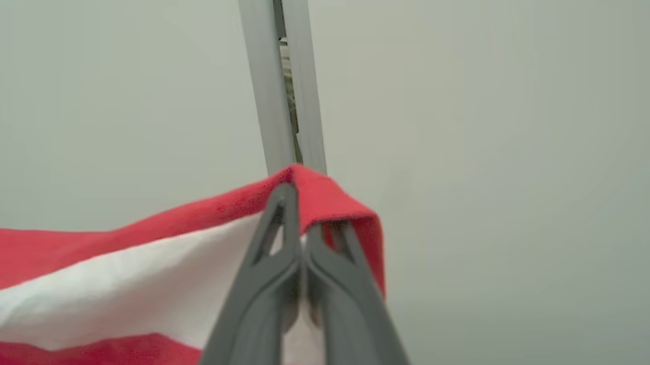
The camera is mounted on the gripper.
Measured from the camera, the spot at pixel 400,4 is 0.485 m away.
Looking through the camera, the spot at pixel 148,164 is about 0.663 m away.
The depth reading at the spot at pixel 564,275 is 0.549 m.
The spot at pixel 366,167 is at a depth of 0.566 m.
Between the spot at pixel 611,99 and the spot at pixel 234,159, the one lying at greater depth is the spot at pixel 234,159.
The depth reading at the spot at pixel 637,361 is 0.565 m.
